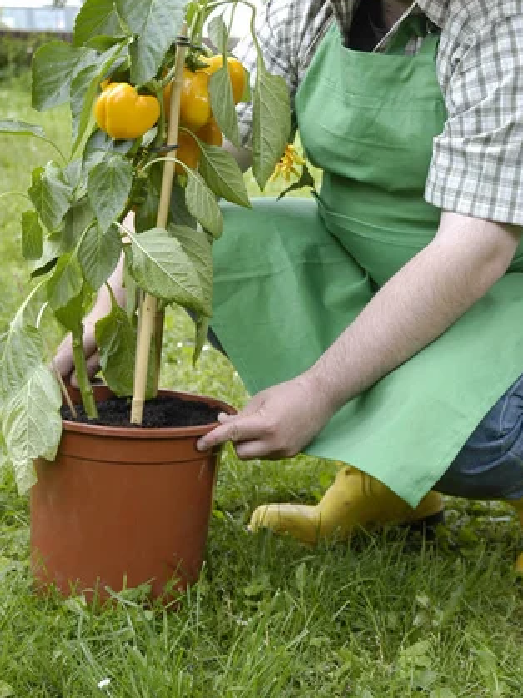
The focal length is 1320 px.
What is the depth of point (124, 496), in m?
1.820
